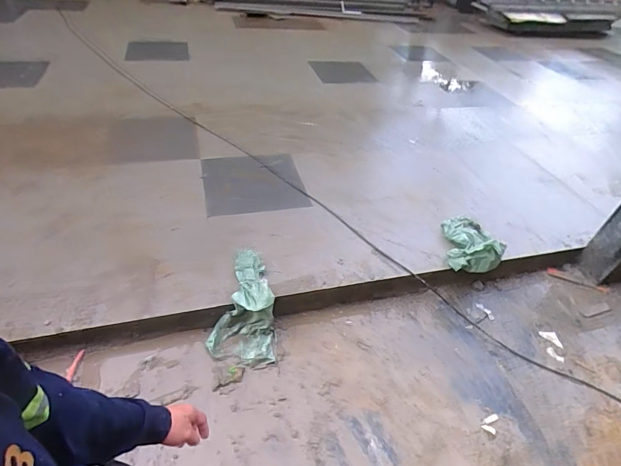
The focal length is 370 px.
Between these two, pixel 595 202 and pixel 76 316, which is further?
pixel 595 202

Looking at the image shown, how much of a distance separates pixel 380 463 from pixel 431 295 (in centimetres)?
80.2

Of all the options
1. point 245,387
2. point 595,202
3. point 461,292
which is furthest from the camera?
point 595,202

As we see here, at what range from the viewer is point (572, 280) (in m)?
1.972

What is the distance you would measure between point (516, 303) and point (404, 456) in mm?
973

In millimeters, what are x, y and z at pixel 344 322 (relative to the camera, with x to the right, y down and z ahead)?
(155, 408, 1704)

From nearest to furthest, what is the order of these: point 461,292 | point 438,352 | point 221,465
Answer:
point 221,465
point 438,352
point 461,292

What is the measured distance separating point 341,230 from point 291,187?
535mm

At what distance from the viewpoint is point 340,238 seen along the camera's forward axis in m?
1.915

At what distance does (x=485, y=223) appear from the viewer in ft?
6.662

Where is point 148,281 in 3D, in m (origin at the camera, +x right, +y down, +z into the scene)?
(-0.681, 0.205, 1.560)

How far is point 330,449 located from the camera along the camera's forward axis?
1314 millimetres

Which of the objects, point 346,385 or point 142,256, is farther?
point 142,256

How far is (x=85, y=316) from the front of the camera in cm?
144.0

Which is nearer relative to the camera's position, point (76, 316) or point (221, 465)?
point (221, 465)

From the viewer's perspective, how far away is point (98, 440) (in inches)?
19.02

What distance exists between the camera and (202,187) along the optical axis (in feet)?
6.564

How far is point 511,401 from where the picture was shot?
1492 mm

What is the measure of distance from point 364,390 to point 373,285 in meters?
0.470

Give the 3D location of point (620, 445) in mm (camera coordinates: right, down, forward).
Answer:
(1141, 783, 1369)

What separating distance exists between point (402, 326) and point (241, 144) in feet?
5.676

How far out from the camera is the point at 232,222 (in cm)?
189.9

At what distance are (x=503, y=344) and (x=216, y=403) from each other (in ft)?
4.154
